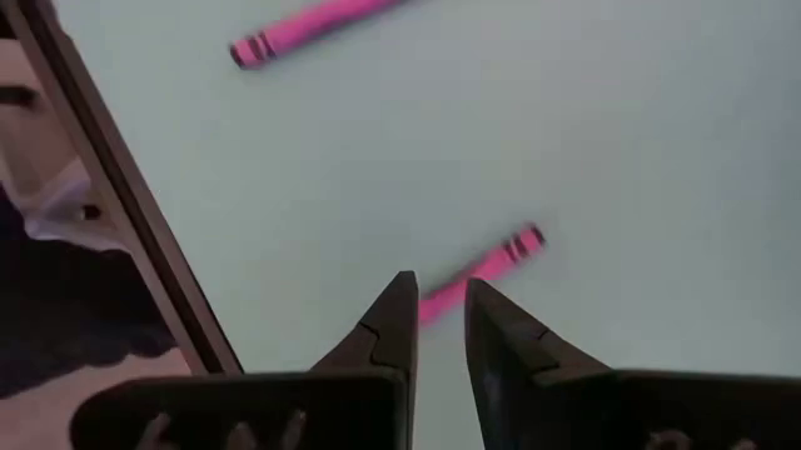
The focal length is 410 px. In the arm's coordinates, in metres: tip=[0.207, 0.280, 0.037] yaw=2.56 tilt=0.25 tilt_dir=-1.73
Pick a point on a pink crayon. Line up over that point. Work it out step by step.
Pink crayon: pixel (521, 248)
Going straight down, the gripper lands at: (443, 263)
Offset right in the picture ≈ 0.027 m
Offset up in the picture ≈ 0.006 m
Picture right, in the arm's axes = (cos(yaw), sin(yaw)) = (cos(2.56), sin(2.56)) = (-0.836, 0.549)
Picture up, in the arm's axes = (-sin(yaw), cos(yaw)) = (-0.549, -0.836)
Move = offset right × picture right + offset up × picture up = 0.027 × (-0.836, 0.549) + 0.006 × (-0.549, -0.836) = (-0.026, 0.010) m
New position = tip + move = (0.207, 0.280) + (-0.026, 0.010) = (0.181, 0.290) m
Length of the move = √((-0.026)² + 0.010²) = 0.028 m
Already lined up (within 0.02 m)? 0.028 ≥ 0.02, so no
